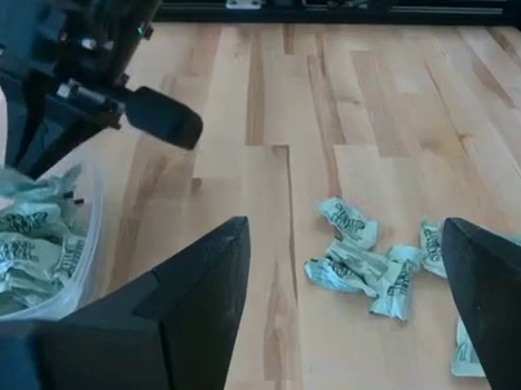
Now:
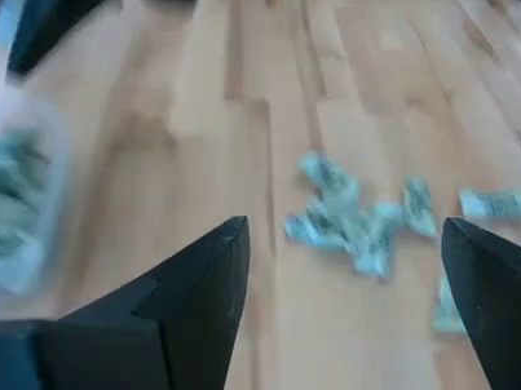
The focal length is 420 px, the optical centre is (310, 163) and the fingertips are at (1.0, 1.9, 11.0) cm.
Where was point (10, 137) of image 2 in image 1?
[51, 184]
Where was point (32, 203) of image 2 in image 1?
[71, 247]
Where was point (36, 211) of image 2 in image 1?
[75, 254]
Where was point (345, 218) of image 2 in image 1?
[364, 261]
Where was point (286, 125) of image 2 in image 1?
[305, 169]
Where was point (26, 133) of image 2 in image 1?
[65, 180]
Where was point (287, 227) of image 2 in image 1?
[308, 271]
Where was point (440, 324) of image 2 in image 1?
[459, 369]
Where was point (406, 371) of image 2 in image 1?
out of view
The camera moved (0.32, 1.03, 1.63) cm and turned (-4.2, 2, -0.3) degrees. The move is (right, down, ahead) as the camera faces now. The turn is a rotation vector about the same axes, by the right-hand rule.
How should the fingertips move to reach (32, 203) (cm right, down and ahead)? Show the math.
In image 1: (71, 247)
Lens distortion: small
Without the rotation = (71, 247) rotated by (4.2, -2, 0.3) degrees = (54, 215)
Shift in x = 54 - 32 = 22 px
Pixels from centre = 54 - 310 = -256 px
Depth = (focal length × move right - pixels from centre × move ahead) / shift = (420 × 0.32 - (-256) × 1.63) / 22 = (134.4 - (-417.28)) / 22 = 551.68 / 22 = 25.1 cm
Right of the camera ≈ -16.8 cm
Down from the camera ≈ 2.4 cm
Offset = (right, down, depth) - fingertips = (-16.8, 2.4, 25.1) - (1.0, 1.9, 11.0) = (-17.8, 0.5, 14.1) cm
Is that point where the fingertips would close? no
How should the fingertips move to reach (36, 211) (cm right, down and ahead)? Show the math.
In image 1: (75, 254)
Lens distortion: small
Without the rotation = (75, 254) rotated by (4.2, -2, 0.3) degrees = (58, 222)
Shift in x = 58 - 36 = 22 px
Pixels from centre = 58 - 310 = -252 px
Depth = (focal length × move right - pixels from centre × move ahead) / shift = (420 × 0.32 - (-252) × 1.63) / 22 = (134.4 - (-410.76)) / 22 = 545.16 / 22 = 24.8 cm
Right of the camera = (x - centre x) × depth / focal length = (36 - 310) × 24.8 / 420 = -16.2 cm
Down from the camera = (y - centre y) × depth / focal length = (211 - 163) × 24.8 / 420 = 2.8 cm
Offset = (right, down, depth) - fingertips = (-16.2, 2.8, 24.8) - (1.0, 1.9, 11.0) = (-17.2, 0.9, 13.8) cm
Is that point where the fingertips would close? no
